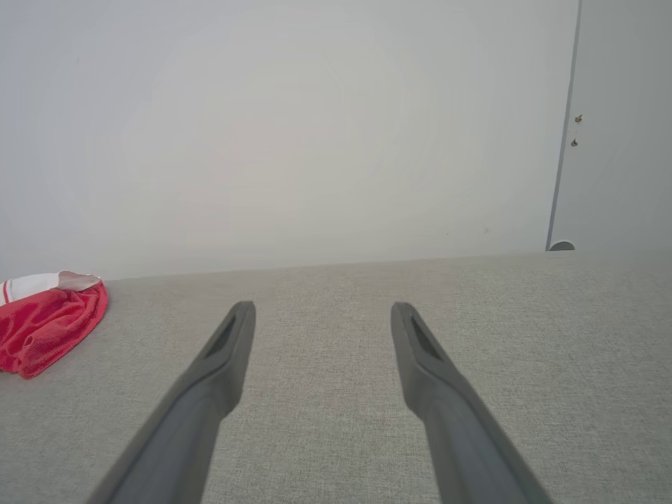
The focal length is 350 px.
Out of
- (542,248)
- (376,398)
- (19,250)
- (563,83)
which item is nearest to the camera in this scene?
(376,398)

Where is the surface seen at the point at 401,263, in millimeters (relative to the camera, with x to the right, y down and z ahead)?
(81, 15, 438)

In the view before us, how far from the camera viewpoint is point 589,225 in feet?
2.034

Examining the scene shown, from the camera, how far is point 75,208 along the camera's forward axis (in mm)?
675

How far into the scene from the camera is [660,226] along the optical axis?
0.599 m

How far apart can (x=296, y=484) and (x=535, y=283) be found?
11.49 inches

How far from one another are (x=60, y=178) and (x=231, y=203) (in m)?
0.353

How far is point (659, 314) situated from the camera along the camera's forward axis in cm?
29.6

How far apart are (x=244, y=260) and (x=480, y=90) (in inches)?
19.64

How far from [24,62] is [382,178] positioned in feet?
2.155

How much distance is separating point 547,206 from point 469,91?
0.230m

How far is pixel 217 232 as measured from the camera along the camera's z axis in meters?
0.664

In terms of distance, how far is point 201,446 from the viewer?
0.229 ft

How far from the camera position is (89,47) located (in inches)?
21.24

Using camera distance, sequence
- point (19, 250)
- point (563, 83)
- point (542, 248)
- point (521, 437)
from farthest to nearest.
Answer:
1. point (19, 250)
2. point (542, 248)
3. point (563, 83)
4. point (521, 437)

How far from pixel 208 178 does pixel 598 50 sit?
25.28 inches

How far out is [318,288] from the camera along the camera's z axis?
395 mm

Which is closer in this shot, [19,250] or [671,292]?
[671,292]

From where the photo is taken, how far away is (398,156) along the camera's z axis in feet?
1.884

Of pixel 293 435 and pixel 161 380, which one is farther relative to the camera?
pixel 161 380

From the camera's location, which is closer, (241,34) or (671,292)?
(671,292)

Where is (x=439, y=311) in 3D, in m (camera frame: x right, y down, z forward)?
(0.096, 0.055, 0.328)

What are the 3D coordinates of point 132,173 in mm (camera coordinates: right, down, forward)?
(-381, -146, 628)
